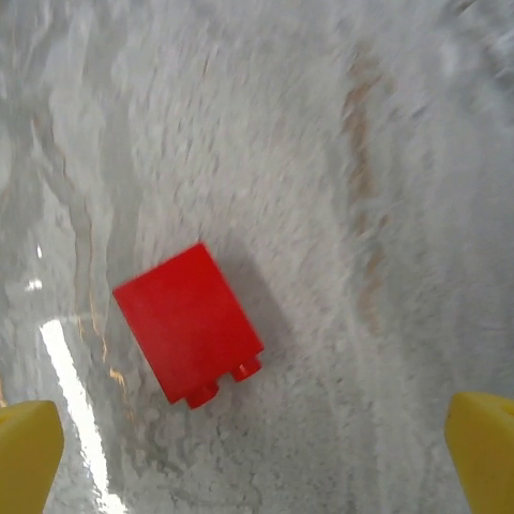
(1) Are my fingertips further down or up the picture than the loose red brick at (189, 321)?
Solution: In the picture, the fingertips appear further down.
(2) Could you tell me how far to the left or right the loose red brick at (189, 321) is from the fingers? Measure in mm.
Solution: Maybe 19 mm left.
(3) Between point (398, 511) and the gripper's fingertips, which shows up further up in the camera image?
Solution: The gripper's fingertips are further up in the camera image.
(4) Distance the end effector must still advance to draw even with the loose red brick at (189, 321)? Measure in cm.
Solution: Still 3.5 cm.
